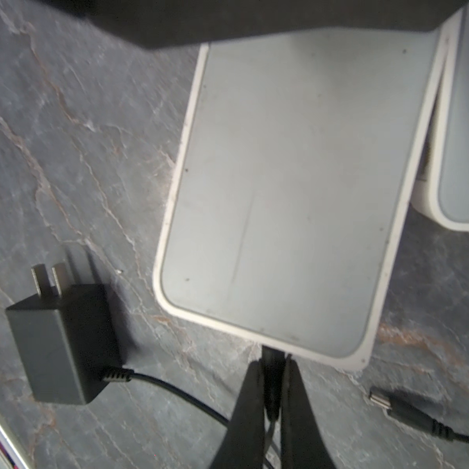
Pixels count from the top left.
> If a robot asked for the leftmost of the black power adapter at (61, 344) and the small black plug at (272, 356) picked the black power adapter at (61, 344), did it make a mistake?
no
> If you set aside whichever of the black power adapter at (61, 344) and the small black plug at (272, 356) is farther from the camera, is the black power adapter at (61, 344) what remains?
no
> If the black power adapter at (61, 344) and the small black plug at (272, 356) swapped places, on which side of the black power adapter at (61, 344) would the small black plug at (272, 356) then be in the image, right or left?
left
> Which of the black power adapter at (61, 344) or the small black plug at (272, 356) could a straight wire from the camera reach using the shorter length?
the small black plug
